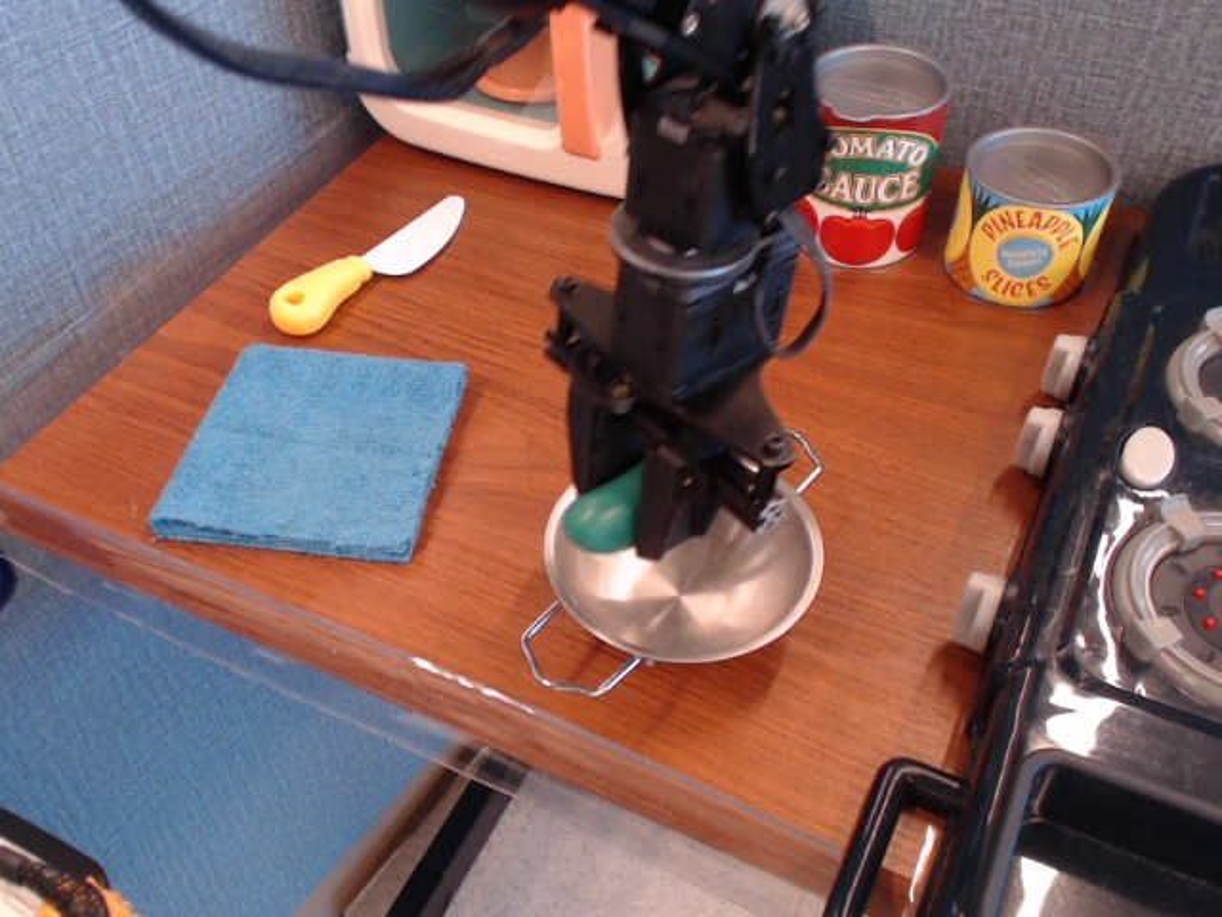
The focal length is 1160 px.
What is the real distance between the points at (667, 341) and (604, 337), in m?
0.033
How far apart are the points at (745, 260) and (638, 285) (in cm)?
3.2
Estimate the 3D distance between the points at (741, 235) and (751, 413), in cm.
5.0
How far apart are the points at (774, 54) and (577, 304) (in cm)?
11.8
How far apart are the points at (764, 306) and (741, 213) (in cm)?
4.2
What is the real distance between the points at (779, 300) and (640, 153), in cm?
6.8
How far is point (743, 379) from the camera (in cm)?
33.9
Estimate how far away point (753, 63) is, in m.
0.261
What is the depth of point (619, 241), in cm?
30.6
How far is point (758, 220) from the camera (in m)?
0.296
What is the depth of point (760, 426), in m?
0.324
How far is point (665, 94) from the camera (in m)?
0.294
